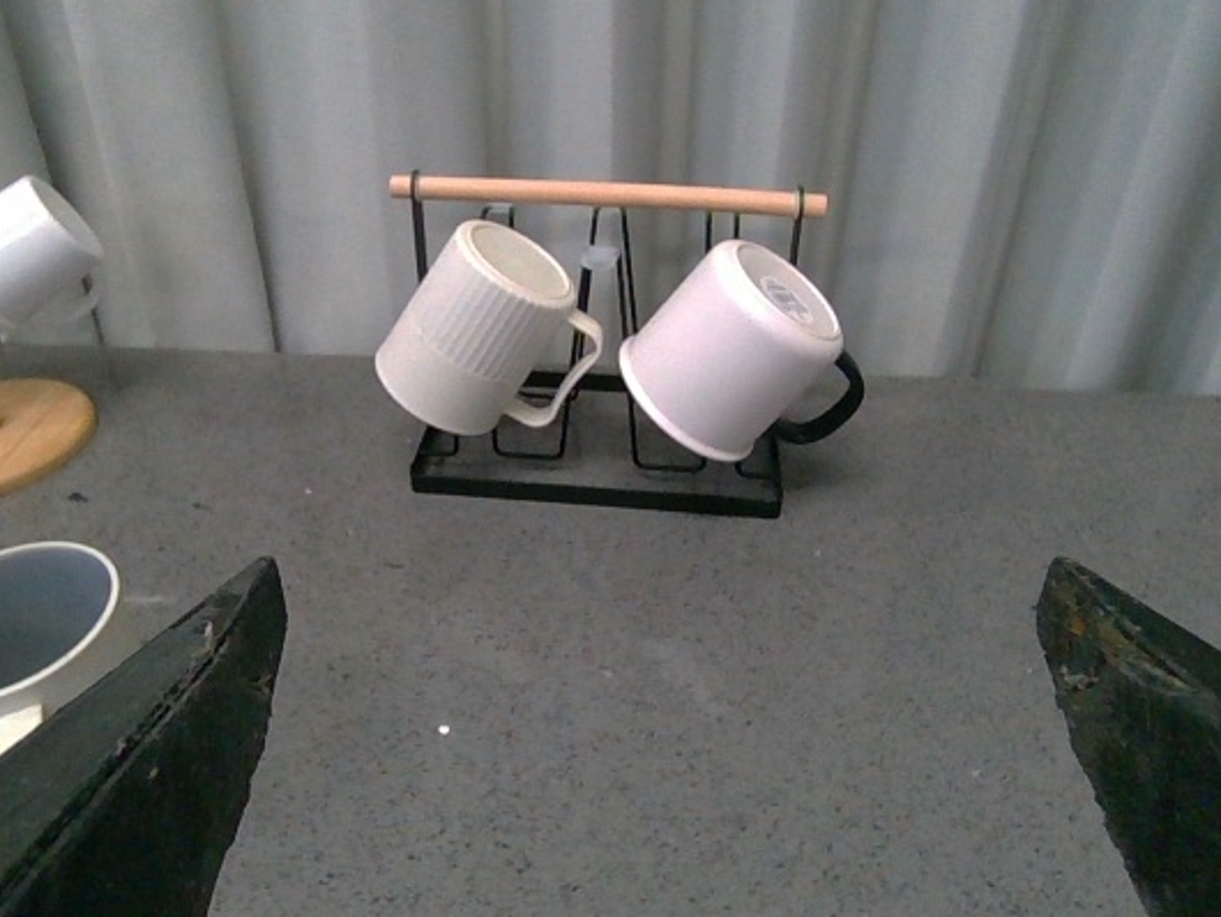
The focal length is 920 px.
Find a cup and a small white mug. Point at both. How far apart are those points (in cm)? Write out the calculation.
Cup: pixel (482, 319), depth: about 47.6 cm
Small white mug: pixel (21, 254), depth: about 52.9 cm
Difference in the image plane: about 27.6 cm
Depth difference = 52.9 - 47.6 = 5.3 cm
Distance = sqrt(difference in the image plane^2 + depth difference^2) = sqrt(27.6^2 + 5.3^2) = 28.1 cm
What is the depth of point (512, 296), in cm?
46.8
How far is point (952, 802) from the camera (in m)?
0.382
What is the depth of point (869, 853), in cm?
36.4
